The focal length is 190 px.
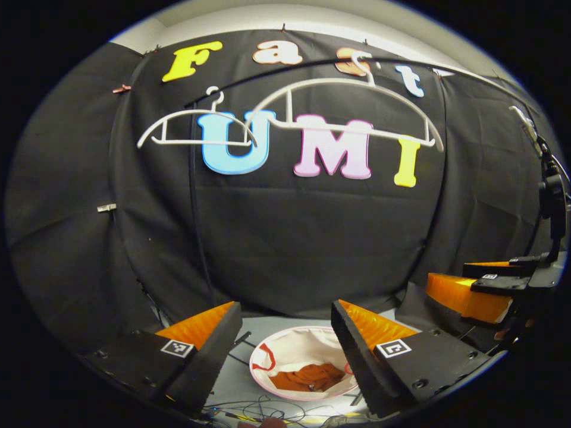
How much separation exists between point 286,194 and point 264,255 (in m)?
0.33

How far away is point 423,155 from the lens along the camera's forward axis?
2.440 ft

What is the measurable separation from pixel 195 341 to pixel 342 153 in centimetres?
80.5

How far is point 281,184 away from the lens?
0.74 meters

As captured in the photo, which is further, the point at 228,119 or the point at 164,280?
the point at 164,280

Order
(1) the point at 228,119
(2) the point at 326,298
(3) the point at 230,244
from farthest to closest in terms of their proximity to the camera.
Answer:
(2) the point at 326,298, (3) the point at 230,244, (1) the point at 228,119

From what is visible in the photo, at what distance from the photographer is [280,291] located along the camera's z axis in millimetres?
914

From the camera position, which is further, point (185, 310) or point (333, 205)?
point (185, 310)

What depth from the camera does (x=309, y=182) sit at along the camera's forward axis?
743 mm

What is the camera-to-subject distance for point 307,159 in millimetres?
727

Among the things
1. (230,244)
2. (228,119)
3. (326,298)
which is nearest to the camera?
(228,119)

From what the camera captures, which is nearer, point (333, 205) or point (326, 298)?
point (333, 205)

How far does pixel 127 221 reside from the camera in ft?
2.34

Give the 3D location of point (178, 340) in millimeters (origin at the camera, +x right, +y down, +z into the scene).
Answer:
(-58, 77, 67)

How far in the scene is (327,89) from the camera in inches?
25.53

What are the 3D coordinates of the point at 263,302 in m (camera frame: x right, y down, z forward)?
(-0.124, 0.555, 0.937)

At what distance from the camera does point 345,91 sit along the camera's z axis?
64.0 cm

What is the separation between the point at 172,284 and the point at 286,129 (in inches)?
41.84

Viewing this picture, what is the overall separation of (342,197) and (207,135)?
0.63m

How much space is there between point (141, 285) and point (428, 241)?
173.7cm

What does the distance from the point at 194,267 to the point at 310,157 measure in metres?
0.82

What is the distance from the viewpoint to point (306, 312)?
1.00 metres

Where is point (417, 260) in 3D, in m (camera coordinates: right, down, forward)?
(0.839, 0.328, 0.966)
